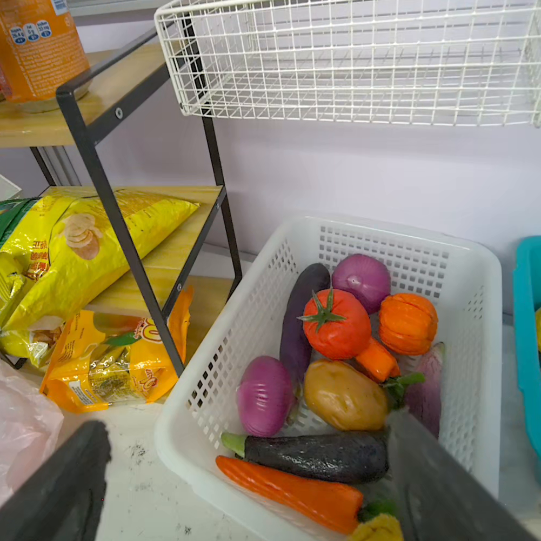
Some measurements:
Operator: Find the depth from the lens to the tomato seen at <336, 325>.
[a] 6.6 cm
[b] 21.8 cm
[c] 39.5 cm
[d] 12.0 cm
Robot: c
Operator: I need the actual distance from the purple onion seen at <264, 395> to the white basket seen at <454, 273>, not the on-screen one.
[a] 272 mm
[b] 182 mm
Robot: a
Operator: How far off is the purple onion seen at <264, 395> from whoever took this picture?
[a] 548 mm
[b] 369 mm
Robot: b
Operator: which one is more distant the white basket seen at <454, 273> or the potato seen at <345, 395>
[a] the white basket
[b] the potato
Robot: a
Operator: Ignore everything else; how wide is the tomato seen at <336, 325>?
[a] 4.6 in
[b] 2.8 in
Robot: b
